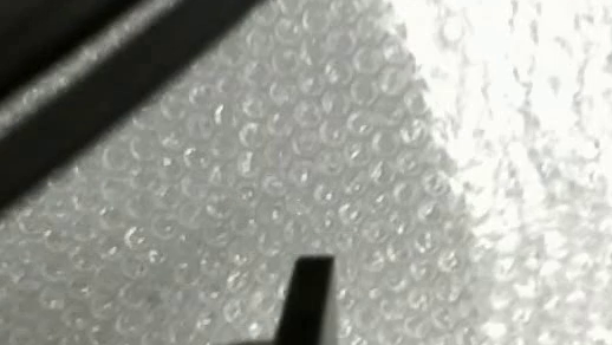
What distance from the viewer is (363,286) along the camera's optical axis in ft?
1.158

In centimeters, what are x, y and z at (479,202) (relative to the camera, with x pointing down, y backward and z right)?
(1.2, -34.3, 7.0)

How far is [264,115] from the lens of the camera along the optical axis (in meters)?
0.345

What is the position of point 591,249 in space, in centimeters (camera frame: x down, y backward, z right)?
(3.2, -34.3, 11.6)

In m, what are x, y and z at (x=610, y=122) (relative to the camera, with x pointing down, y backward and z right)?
(-0.020, -0.335, 0.121)

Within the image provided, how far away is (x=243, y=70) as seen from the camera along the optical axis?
0.343m

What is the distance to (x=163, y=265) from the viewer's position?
1.163 ft

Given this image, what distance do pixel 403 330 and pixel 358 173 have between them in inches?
2.68

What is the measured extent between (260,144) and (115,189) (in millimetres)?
60

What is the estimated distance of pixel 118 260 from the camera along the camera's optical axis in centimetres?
35.5

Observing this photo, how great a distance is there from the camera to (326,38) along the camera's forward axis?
33.9 cm

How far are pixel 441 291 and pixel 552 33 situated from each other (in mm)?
113

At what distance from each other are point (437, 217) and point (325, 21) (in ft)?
0.293

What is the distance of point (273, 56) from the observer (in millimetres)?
341

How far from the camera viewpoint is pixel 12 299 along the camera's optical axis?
0.354 metres

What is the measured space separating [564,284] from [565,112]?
70 millimetres

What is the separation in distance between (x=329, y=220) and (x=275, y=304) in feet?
0.133

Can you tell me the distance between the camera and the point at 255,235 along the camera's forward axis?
1.152ft
